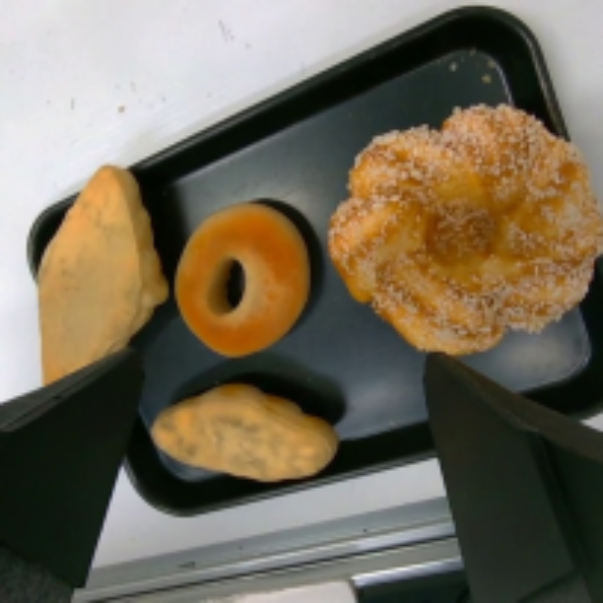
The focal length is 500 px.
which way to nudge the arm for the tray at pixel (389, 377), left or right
Right.
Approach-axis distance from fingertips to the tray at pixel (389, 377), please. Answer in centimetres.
Around 8.8 cm.
